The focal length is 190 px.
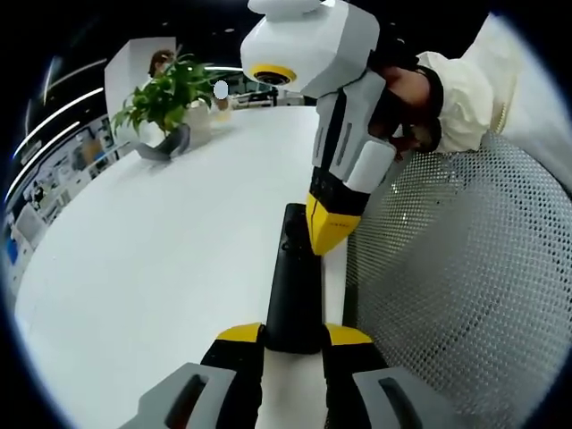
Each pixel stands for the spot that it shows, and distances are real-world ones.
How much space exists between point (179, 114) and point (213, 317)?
55.4cm

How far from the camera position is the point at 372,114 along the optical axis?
79 mm

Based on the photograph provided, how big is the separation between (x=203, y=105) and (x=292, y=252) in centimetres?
57.1

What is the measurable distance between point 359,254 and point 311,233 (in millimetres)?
69

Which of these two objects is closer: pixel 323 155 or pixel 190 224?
pixel 323 155

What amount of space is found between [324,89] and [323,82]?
0.011m

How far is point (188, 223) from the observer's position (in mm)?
211

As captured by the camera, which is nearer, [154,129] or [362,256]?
[362,256]

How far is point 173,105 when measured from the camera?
0.369m

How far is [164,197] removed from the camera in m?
0.264

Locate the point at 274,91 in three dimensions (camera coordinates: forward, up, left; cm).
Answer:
(130.9, 118.6, 17.9)

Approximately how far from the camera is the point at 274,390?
0.290 ft

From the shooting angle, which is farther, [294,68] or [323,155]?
[323,155]

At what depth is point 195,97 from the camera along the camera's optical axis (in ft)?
1.332

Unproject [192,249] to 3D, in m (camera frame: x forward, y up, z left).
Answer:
(0.180, -0.022, 0.110)

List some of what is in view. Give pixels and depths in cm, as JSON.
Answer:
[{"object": "potted plant", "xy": [165, 94], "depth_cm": 32.9}, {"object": "black remote control", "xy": [290, 281], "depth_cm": 14.1}]

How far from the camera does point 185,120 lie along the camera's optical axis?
0.420 m

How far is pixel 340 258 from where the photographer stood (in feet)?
0.557
